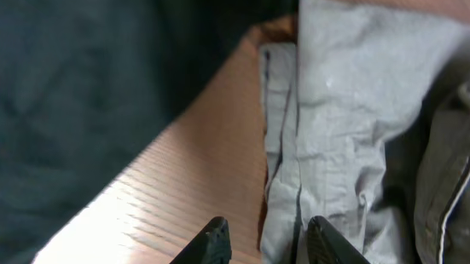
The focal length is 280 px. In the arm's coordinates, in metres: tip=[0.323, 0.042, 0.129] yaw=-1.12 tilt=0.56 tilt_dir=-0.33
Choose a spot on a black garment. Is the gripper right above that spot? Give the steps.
Black garment: at (114, 46)
Spot straight below the gripper: (196, 163)
Error right in the image ≈ -0.056 m
Error up in the image ≈ 0.085 m
Image right, in the arm's axes = (cos(yaw), sin(yaw)) = (cos(-1.12), sin(-1.12)) = (0.436, -0.900)
Image up, in the arm's axes = (-sin(yaw), cos(yaw)) = (0.900, 0.436)
Move = error right × image right + error up × image up = -0.056 × (0.436, -0.900) + 0.085 × (0.900, 0.436) = (0.052, 0.087) m
New position = tip + move = (0.323, 0.042) + (0.052, 0.087) = (0.375, 0.129) m
Distance to move = √(0.052² + 0.087²) = 0.101 m
Lined up (within 0.02 m)? 0.101 ≥ 0.02, so no
